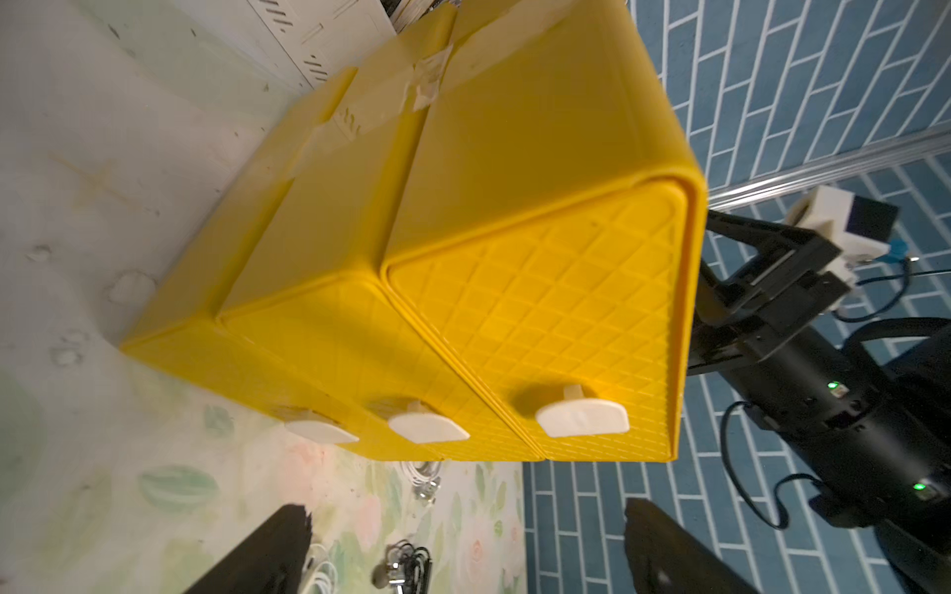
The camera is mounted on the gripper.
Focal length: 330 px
1. How far do the fingertips need to slide left or right to match up with the white-handled drawers at (514, 319)?
Right by 1.4 centimetres.
2. Give the vertical distance between the gripper's pointing direction and the white-handled drawers at (514, 319) in the hand-mounted camera view.
Up by 4.5 centimetres.
3. I want to know how far the white-handled drawers at (514, 319) is from the camera.
Around 9.4 centimetres.
